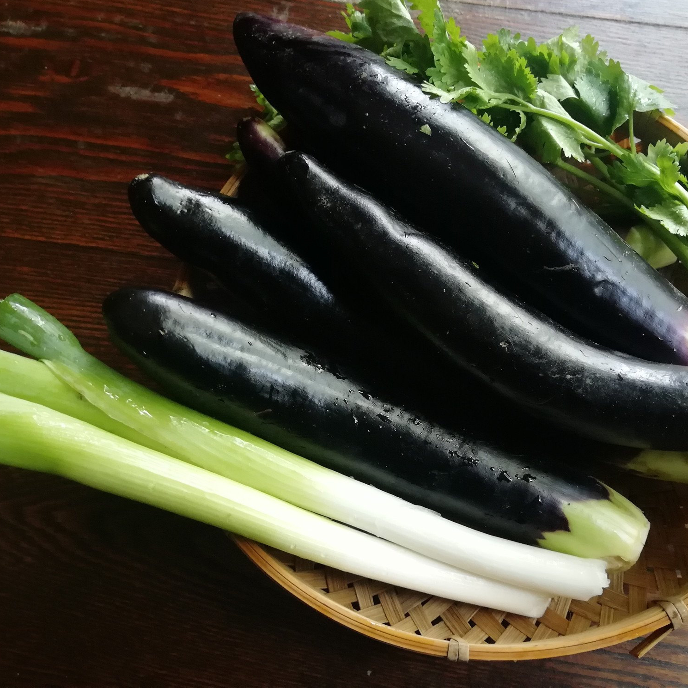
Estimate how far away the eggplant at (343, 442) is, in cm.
33.6
